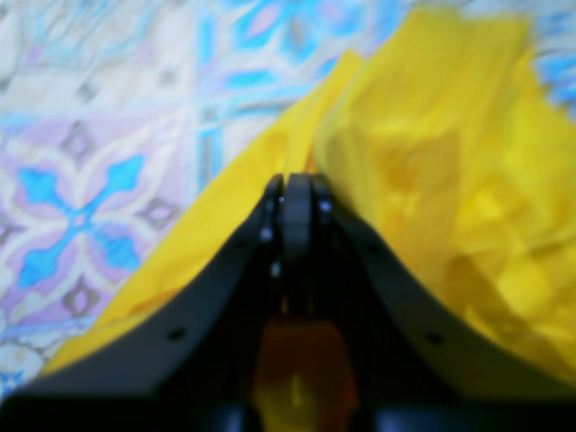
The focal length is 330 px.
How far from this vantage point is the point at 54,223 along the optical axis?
5.10 inches

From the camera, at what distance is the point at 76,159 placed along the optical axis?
0.432 ft

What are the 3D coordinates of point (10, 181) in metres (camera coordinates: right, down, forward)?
(-0.106, -0.013, 0.130)

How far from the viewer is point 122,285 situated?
12.9cm

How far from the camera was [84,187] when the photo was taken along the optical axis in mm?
131

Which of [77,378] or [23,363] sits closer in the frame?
[77,378]

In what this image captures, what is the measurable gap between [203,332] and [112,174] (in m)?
0.097

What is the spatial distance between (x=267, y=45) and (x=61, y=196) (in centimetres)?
10.1

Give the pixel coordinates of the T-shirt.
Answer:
[458,180]

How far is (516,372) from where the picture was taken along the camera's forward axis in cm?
4.8

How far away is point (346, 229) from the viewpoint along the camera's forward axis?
0.298 feet

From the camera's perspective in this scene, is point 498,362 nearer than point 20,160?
Yes

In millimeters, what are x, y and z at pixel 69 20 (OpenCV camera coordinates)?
(-89, -80, 138)

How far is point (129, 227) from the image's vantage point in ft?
0.430

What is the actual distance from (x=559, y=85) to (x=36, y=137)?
0.724 feet

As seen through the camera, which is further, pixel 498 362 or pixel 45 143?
pixel 45 143

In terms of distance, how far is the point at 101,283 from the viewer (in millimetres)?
129

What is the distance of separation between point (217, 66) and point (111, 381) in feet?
0.406
